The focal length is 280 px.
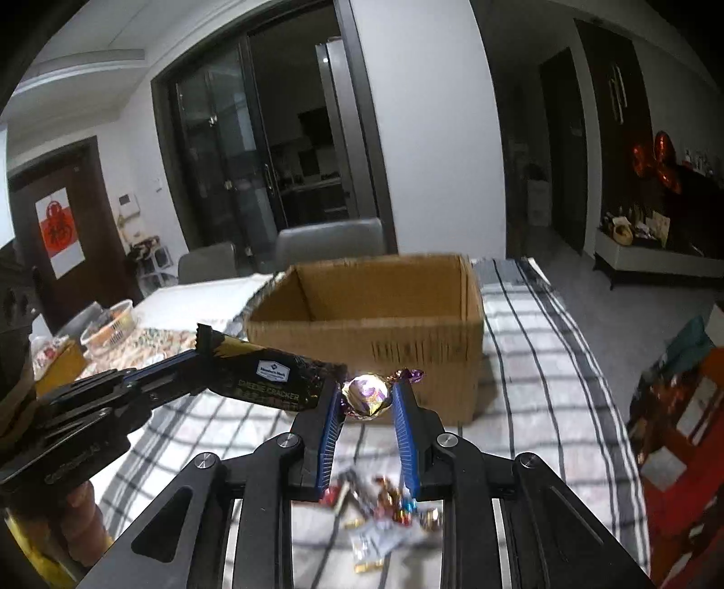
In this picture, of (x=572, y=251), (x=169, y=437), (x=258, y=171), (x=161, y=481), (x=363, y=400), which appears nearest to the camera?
(x=363, y=400)

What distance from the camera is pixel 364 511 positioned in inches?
8.42

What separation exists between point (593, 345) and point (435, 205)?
47.42 inches

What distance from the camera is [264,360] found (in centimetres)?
14.6

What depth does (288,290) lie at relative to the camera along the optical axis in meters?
0.363

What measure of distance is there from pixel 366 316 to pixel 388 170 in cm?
113.0

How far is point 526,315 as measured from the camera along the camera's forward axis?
17.24 inches

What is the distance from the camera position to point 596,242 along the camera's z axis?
172.3cm

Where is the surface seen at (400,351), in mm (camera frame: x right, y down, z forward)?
(29, 33, 237)

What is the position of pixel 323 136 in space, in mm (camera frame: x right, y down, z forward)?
(-564, -2310, 3125)

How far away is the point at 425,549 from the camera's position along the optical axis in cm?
18.0

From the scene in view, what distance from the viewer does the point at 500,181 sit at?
1161 mm

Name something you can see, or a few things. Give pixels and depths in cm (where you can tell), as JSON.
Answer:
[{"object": "yellow box", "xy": [62, 367]}, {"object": "black-and-white checked cloth", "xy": [520, 344], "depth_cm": 38.2}]

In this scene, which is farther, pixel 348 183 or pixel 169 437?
pixel 348 183

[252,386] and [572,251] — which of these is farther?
[572,251]

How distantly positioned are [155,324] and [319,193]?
3.057m

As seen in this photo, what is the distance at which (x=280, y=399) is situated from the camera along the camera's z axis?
5.71 inches

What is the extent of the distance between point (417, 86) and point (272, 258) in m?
1.417
